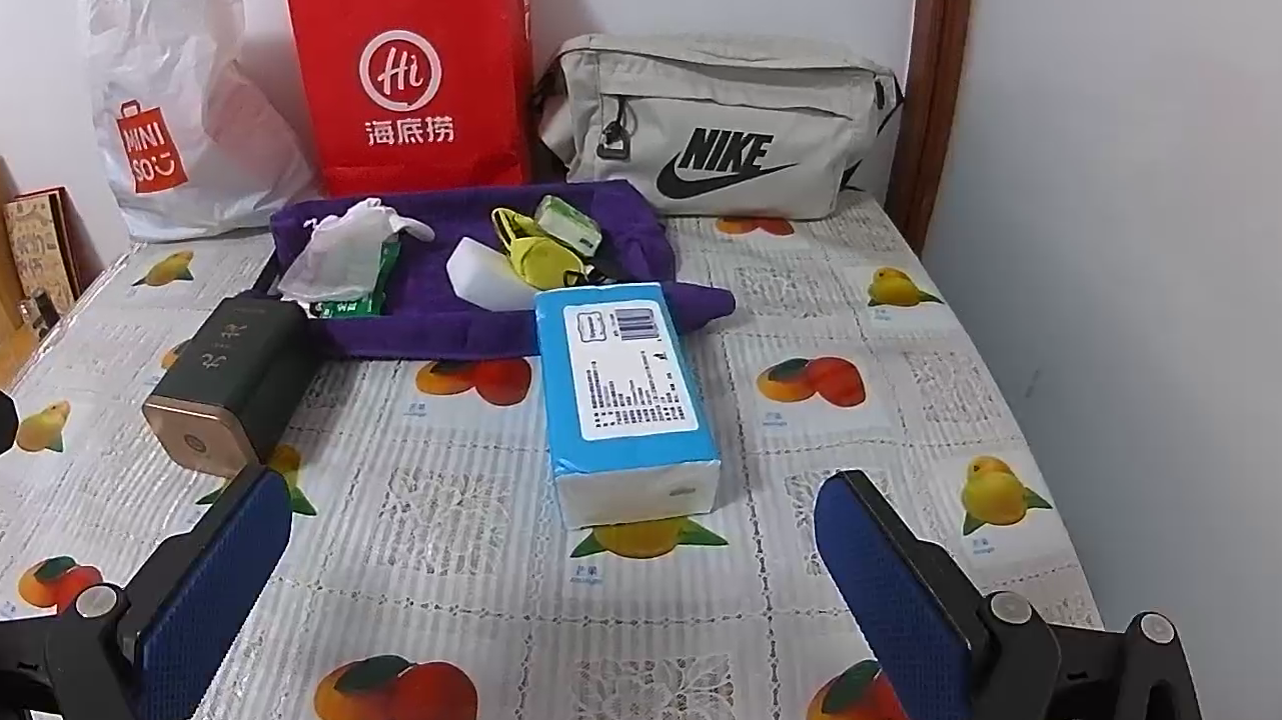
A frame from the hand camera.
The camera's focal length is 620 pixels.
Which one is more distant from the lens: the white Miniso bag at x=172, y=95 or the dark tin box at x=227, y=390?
white Miniso bag

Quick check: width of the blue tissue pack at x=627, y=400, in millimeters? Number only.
88

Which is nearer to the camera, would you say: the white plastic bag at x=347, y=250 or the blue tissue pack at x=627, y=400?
blue tissue pack

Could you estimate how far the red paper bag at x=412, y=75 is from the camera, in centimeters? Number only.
56.9

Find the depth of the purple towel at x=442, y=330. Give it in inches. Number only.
17.3

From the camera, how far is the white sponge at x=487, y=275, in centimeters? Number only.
43.3

